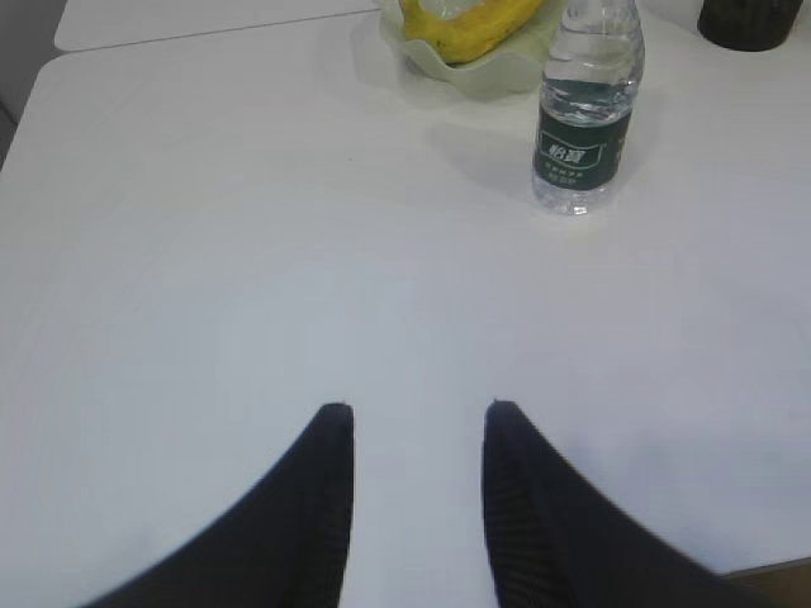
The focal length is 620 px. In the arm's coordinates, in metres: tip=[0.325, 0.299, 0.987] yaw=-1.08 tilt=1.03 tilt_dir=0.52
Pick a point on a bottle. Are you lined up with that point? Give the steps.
Bottle: at (583, 114)
Where the gripper would land, going straight down: below the image
Offset right in the image: about 0.100 m
Offset up in the image: about 0.278 m
Image right, in the arm's axes = (cos(yaw), sin(yaw)) = (cos(-1.08), sin(-1.08)) = (0.471, -0.882)
Image up, in the arm's axes = (-sin(yaw), cos(yaw)) = (0.882, 0.471)
Move = offset right * image right + offset up * image up = 0.100 * (0.471, -0.882) + 0.278 * (0.882, 0.471) = (0.292, 0.043) m
Goal = tip + move = (0.325, 0.299) + (0.292, 0.043) = (0.617, 0.342) m
Distance to move = sqrt(0.292^2 + 0.043^2) = 0.295 m
Lined up (within 0.02 m)? 0.295 >= 0.02, so no
